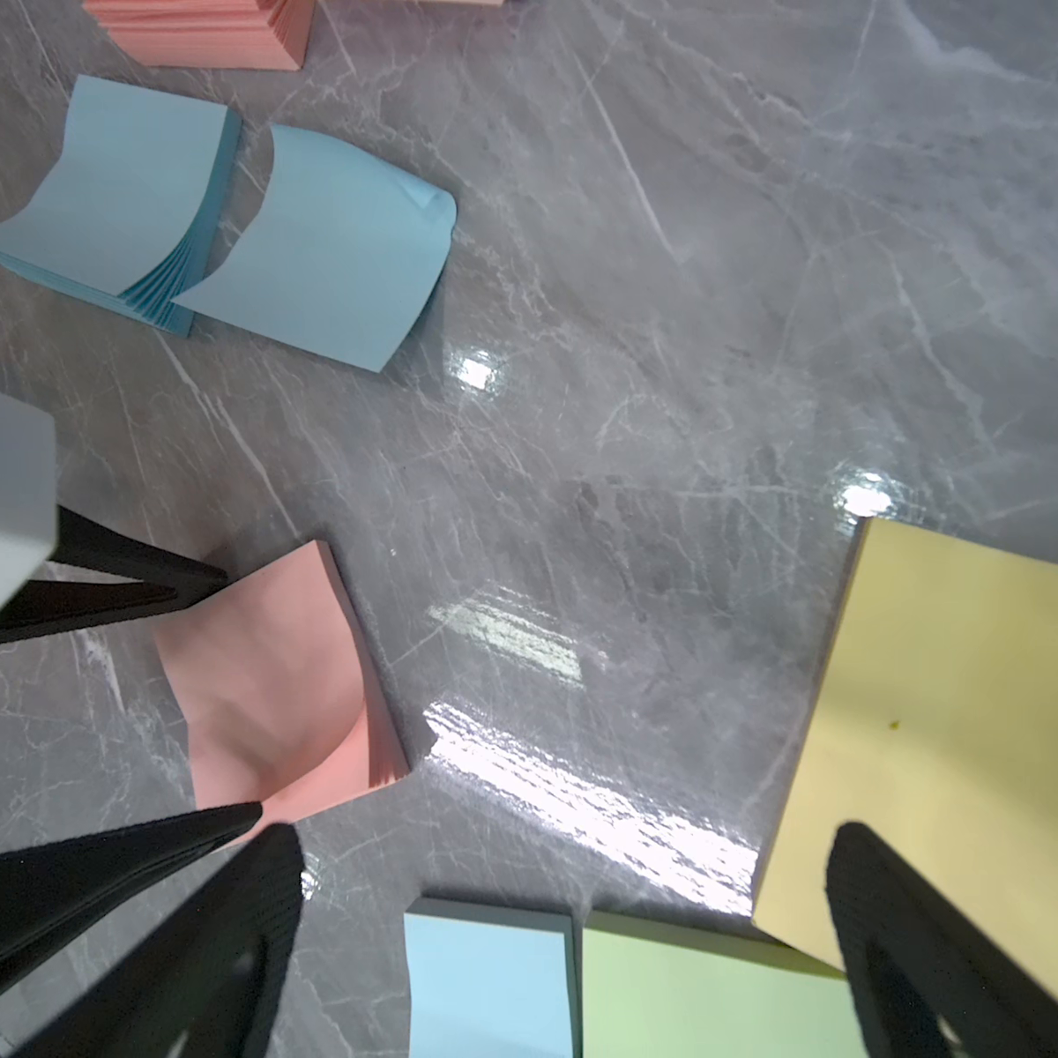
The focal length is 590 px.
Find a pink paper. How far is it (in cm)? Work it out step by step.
Location: (263, 651)
Endpoints: (231, 584), (312, 814)
Span in the image = √((312 - 231)² + (814 - 584)²) = 244 px
Real span ≈ 7.9 cm
Depth = focal length · real span / span in the image = 590 · 7.9 / 244 = 19.1 cm
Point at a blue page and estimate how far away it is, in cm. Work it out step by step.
Location: (328, 273)
Endpoints: (280, 341), (372, 155)
Span in the image = √((372 - 280)² + (341 - 155)²) = 208 px
Real span ≈ 6.3 cm
Depth = focal length · real span / span in the image = 590 · 6.3 / 208 = 17.9 cm
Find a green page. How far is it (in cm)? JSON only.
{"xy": [686, 994], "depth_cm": 15.7}
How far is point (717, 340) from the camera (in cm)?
16.5
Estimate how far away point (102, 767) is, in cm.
23.1
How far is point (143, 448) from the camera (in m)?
0.23
